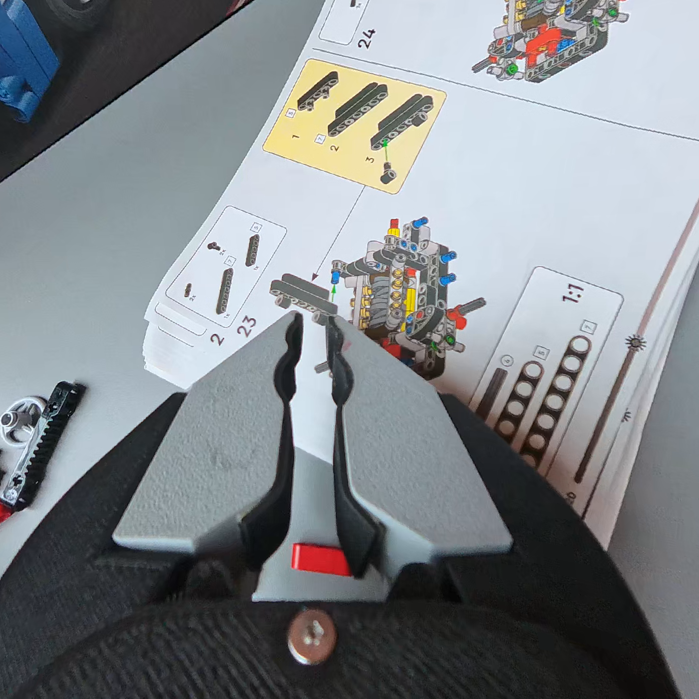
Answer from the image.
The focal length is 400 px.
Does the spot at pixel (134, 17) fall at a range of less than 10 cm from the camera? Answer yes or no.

no

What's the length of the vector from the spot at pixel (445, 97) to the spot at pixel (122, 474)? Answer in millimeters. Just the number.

202

